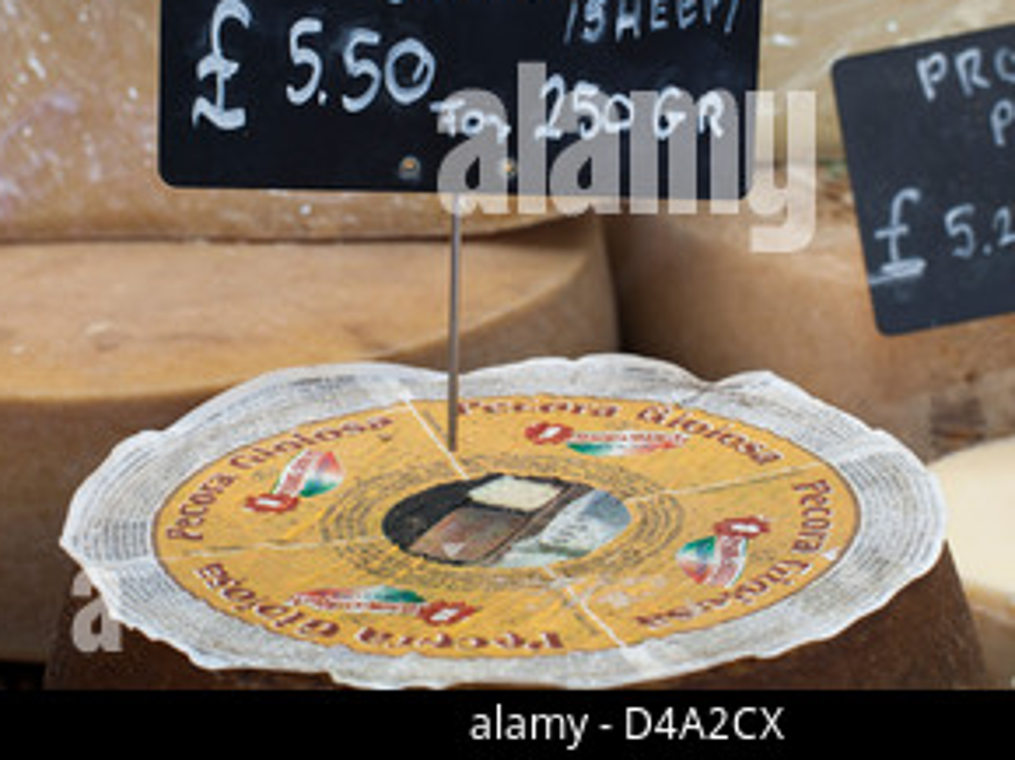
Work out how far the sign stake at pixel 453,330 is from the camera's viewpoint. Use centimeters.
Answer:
60.8
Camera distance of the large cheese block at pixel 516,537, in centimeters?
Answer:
56.9
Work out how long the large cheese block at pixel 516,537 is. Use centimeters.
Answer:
16.0
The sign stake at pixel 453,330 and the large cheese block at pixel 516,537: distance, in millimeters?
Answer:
54
